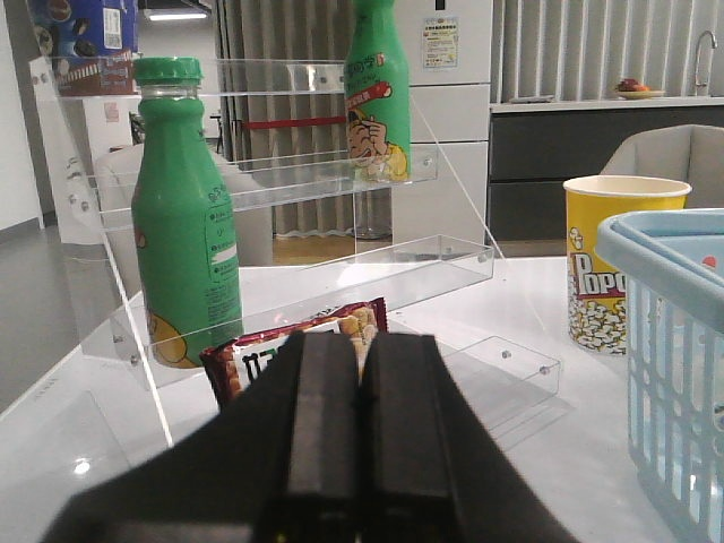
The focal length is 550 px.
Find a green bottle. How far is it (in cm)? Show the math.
Location: (183, 221)
Edges: (133, 217), (232, 204)
Span in the image = sqrt((232 - 133)^2 + (217 - 204)^2) = 100 px
Physical span ≈ 6.4 cm
Distance from the camera = focal length * physical span / span in the image = 550 * 6.4 / 100 = 35.2 cm
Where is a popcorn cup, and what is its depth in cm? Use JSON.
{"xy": [595, 249], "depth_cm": 37.3}
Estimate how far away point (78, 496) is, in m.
0.062
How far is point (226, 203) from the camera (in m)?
0.377
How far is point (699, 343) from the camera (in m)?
0.298
